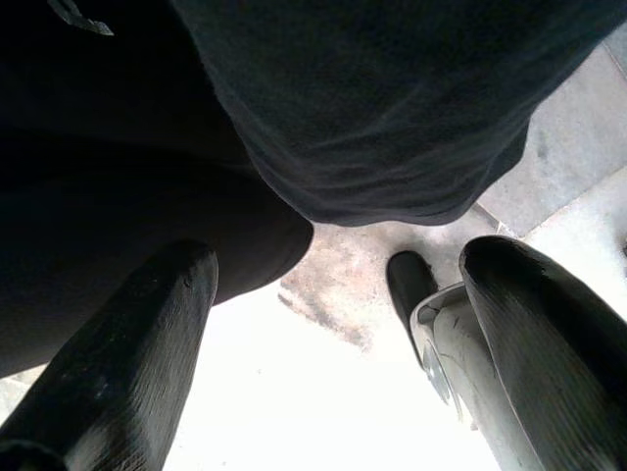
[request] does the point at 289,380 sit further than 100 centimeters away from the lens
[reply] No.
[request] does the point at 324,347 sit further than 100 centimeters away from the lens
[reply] No.
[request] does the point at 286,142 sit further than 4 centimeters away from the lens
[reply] Yes.
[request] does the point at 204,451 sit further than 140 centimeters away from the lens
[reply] No.
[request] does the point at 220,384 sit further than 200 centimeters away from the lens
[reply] No.
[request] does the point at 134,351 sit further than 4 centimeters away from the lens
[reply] Yes.
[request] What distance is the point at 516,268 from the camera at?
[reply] ~8.0 centimeters.
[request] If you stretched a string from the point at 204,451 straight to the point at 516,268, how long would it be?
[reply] ~74.2 centimeters.
